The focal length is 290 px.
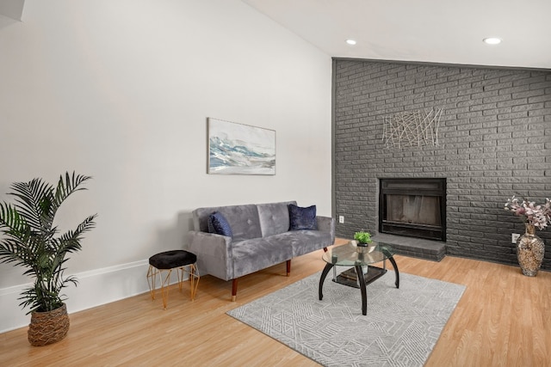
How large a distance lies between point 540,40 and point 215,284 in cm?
398

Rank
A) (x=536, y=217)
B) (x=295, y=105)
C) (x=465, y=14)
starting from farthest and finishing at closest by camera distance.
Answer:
(x=295, y=105)
(x=536, y=217)
(x=465, y=14)

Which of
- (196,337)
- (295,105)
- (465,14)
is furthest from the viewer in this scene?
(295,105)

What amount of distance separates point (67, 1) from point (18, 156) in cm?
136

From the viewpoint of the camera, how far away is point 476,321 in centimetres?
229

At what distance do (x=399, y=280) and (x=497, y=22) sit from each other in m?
2.63

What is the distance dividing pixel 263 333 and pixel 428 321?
1.30m

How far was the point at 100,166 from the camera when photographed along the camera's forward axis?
8.59 ft

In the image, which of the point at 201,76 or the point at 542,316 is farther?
the point at 201,76

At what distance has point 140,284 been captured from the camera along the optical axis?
2.86 metres

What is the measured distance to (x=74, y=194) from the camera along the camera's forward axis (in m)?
2.48

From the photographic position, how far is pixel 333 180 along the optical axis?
548 cm

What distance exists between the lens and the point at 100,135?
262cm

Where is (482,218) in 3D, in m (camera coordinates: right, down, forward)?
(2.82, 0.48, 3.94)

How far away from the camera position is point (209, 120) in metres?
3.44

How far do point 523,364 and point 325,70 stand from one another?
4.83 meters

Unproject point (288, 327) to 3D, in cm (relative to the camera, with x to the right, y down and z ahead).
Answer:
(10, 109, 220)

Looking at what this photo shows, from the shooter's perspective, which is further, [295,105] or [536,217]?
[295,105]

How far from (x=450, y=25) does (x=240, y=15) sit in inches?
96.6

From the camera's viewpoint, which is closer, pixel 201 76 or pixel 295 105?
pixel 201 76

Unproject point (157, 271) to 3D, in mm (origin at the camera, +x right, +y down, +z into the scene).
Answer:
(-1197, 895, 2951)

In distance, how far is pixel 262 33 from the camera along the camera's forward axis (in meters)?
4.08

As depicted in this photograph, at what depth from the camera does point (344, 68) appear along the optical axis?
5.34 metres
